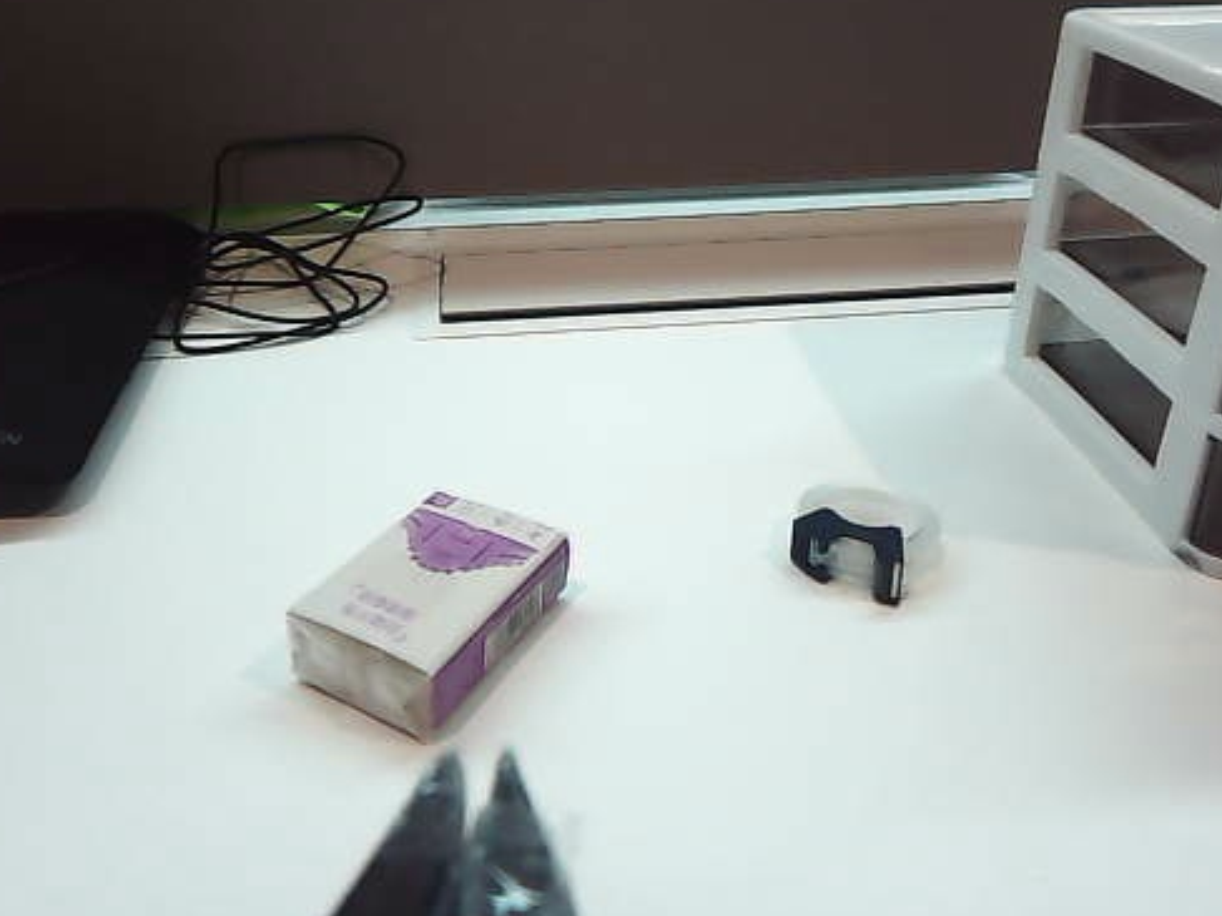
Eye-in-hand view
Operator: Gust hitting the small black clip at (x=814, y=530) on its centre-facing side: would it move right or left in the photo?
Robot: right
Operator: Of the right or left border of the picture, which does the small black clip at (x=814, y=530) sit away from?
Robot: left
